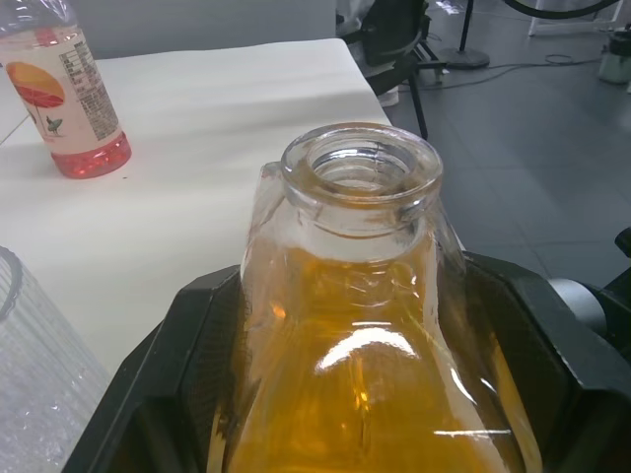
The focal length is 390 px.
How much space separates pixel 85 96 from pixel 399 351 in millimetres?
326

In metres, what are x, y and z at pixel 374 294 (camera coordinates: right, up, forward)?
(0.012, -0.012, 0.081)

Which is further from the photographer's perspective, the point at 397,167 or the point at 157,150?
the point at 157,150

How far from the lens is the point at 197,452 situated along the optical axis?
0.064 meters

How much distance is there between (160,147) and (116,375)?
0.345 m

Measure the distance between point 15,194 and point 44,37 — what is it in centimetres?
12.9

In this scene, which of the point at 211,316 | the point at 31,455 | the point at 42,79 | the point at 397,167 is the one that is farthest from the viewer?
the point at 42,79

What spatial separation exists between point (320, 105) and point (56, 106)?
24.1 cm

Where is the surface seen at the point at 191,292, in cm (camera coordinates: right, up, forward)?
(-2.3, -1.1, 7.4)

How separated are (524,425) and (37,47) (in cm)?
34.8

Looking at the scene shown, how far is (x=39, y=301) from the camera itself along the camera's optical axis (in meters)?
0.121

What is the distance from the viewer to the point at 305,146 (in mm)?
92

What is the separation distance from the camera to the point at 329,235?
85 millimetres

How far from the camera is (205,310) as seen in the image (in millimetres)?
69

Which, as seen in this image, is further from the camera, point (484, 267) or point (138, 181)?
point (138, 181)

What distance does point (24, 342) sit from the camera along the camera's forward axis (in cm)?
11.1

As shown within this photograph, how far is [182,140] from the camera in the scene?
14.81 inches

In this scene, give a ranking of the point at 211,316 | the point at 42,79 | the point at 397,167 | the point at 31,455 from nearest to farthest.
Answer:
the point at 211,316 < the point at 397,167 < the point at 31,455 < the point at 42,79

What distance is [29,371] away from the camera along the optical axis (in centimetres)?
11.3

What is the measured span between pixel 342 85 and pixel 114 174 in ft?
0.885

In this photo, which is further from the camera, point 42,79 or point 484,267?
point 42,79

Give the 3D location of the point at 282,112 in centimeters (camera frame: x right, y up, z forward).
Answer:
(-3.3, 13.0, 41.0)

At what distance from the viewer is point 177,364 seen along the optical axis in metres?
0.060
